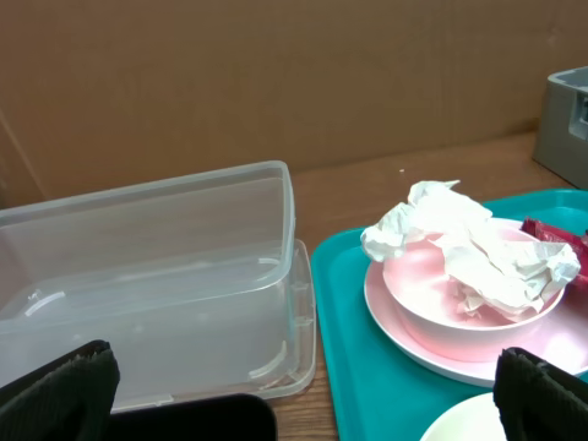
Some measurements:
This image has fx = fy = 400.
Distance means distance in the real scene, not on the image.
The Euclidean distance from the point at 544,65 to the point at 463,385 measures 0.496 meters.
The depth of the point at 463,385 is 0.254 meters.
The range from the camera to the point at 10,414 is 0.064 meters.
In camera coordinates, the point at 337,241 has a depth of 0.406 meters.
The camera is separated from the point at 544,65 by 0.542 meters.
